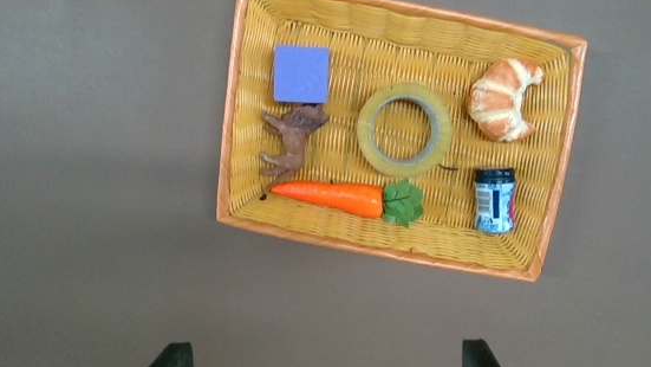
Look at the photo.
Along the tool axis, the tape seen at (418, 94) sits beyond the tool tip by three hundred eighty-four millimetres.
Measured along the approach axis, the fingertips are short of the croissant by three hundred seventy-seven millimetres.
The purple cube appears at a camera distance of five hundred five millimetres.
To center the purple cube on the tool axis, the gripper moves fifty-one millimetres left and one hundred forty-six millimetres up.
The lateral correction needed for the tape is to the right.
